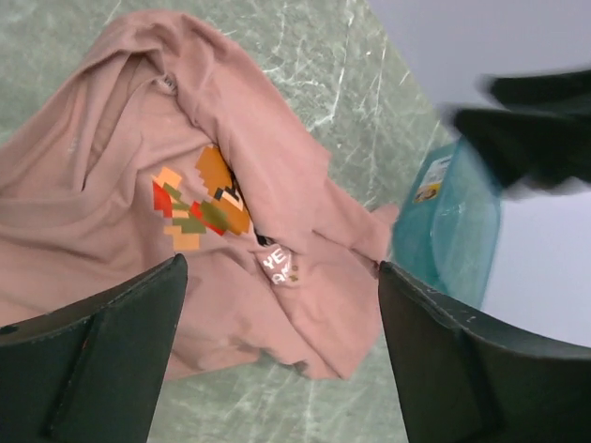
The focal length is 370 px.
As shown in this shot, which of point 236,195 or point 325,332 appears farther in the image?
point 325,332

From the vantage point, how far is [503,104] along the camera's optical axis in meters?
0.30

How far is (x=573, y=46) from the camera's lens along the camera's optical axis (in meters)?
0.61

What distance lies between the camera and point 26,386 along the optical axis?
2.47 inches

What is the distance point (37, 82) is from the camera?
0.28 m

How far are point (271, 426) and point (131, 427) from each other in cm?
35.4

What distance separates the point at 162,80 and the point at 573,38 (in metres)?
0.66

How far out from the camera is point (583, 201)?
0.88 meters

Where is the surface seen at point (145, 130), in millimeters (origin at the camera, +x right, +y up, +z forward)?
(-131, 79, 322)

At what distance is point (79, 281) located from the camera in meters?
0.26

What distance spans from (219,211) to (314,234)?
0.514 ft

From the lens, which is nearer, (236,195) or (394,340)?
(394,340)

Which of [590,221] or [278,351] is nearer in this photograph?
[278,351]

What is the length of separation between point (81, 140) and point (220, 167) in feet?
0.44

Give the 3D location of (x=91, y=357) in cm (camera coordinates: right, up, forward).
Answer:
(-4.6, -3.1, 8.2)

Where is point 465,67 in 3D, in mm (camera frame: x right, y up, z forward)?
(325, 294, 695)

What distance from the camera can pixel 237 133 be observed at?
0.38m

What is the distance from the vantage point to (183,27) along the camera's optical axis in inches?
13.31

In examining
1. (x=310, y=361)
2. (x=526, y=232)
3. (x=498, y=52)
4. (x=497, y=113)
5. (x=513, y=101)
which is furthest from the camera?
(x=526, y=232)

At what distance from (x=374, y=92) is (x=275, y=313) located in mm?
430

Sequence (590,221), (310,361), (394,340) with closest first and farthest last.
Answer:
(394,340) → (310,361) → (590,221)

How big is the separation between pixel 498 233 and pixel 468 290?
15.9 centimetres

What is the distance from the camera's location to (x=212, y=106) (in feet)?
1.18
